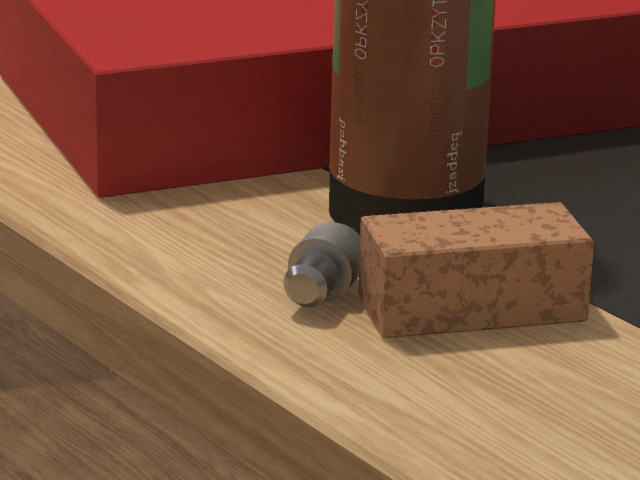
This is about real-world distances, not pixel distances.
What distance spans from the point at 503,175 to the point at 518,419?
0.565 ft

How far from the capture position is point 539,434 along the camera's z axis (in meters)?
0.609

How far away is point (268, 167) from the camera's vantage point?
76.7 cm

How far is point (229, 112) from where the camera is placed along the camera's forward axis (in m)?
0.753

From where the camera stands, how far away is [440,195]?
2.349 ft

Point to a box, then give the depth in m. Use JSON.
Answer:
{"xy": [474, 269], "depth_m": 0.656}

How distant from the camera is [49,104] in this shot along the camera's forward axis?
788 mm

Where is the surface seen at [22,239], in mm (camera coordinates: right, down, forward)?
(-94, 0, 725)

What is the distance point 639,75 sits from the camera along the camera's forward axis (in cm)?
81.0

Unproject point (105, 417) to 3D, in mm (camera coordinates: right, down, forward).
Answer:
(-226, 187, 2415)

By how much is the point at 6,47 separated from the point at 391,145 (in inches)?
7.50

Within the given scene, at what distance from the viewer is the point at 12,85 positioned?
2.737 ft

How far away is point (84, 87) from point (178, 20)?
0.051m

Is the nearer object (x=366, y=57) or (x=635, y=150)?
(x=366, y=57)

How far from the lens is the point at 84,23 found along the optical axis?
30.45 inches

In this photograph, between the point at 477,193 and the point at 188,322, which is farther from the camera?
the point at 477,193

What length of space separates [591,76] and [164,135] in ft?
0.516

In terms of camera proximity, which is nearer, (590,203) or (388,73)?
(388,73)
